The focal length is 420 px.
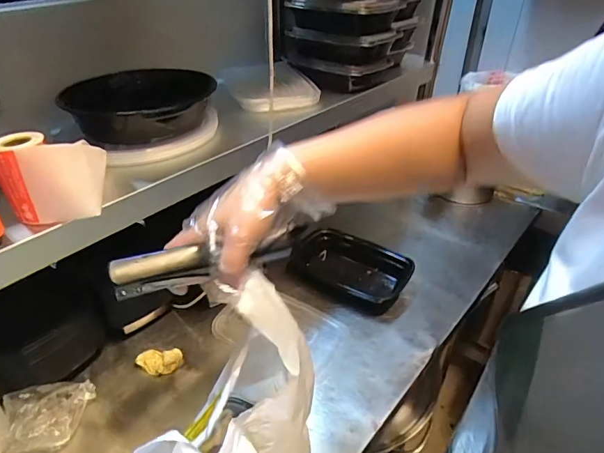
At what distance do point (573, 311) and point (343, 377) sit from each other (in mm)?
425

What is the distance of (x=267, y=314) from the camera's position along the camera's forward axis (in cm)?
39.6

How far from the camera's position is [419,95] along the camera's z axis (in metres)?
1.003

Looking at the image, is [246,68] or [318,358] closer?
[318,358]

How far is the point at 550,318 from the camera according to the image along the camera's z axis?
25.9cm

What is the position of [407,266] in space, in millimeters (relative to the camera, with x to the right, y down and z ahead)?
(183, 71, 768)

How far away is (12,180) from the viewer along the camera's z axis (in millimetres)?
403

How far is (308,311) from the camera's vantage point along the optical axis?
0.725 meters

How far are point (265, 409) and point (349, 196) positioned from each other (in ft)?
0.711

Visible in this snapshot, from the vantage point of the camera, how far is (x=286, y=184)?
0.365 m

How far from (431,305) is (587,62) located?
20.53 inches

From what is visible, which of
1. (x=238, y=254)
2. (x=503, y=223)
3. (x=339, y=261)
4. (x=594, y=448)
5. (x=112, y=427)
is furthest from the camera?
(x=503, y=223)

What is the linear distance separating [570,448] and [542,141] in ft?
0.672

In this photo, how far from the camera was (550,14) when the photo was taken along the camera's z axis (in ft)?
4.090

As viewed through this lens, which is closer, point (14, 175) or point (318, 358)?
point (14, 175)

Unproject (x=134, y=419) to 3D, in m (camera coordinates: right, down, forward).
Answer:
(-0.223, 0.256, 0.545)

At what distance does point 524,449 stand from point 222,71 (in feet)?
2.646

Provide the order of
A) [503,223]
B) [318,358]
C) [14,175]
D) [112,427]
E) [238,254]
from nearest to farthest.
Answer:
[238,254], [14,175], [112,427], [318,358], [503,223]

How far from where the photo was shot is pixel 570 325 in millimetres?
246

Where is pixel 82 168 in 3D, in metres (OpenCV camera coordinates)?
(-0.244, -0.065, 0.451)

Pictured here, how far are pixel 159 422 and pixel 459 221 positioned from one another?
69.0 cm

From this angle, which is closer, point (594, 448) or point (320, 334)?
point (594, 448)

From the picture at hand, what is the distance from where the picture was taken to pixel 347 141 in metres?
0.406
